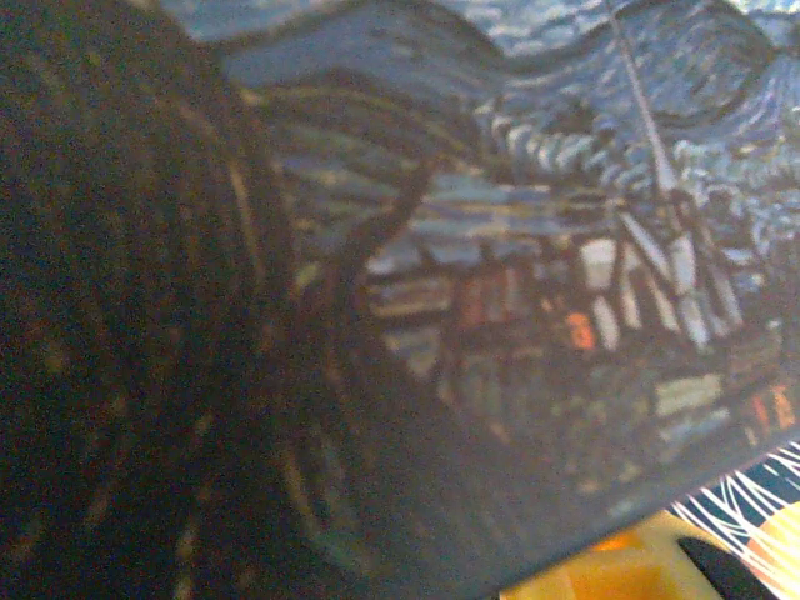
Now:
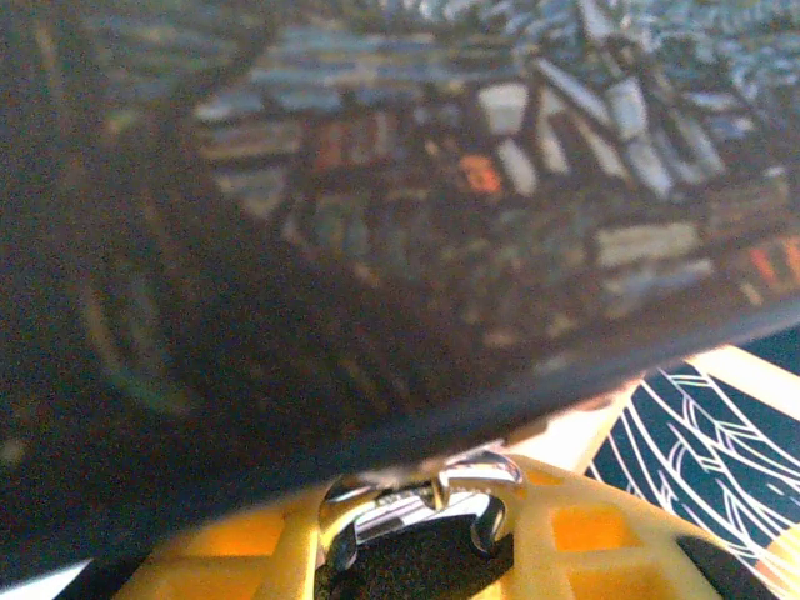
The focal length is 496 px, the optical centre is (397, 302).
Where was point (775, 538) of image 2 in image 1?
[767, 517]
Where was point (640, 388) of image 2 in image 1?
hidden
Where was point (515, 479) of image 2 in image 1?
moved
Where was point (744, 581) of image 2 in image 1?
on the gripper
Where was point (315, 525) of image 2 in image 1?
moved
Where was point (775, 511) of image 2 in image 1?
[769, 492]
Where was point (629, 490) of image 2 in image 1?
hidden
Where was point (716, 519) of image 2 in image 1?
[710, 498]
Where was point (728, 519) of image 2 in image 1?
[721, 498]
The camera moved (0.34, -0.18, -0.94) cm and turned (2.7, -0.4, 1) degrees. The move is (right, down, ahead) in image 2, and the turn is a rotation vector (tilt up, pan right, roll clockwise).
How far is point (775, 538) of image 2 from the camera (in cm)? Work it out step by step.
Match in image 1: (767, 517)
Lens distortion: small
Without the rotation = (767, 517) rotated by (-2.7, 0.4, -1) degrees = (785, 540)
Parallax in x = 785 − 775 = 10 px
Pixels from centre = 785 − 397 = 388 px
Depth = (focal length × move right − pixels from centre × move ahead) / parallax = (496 × 0.34 − 388 × (-0.94)) / 10 = (168.64 − (-364.72)) / 10 = 533.36 / 10 = 53.3 cm
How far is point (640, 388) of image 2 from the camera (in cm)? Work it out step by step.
Match in image 1: hidden, so can't triangulate
Depth by eye ≈ 62.4 cm
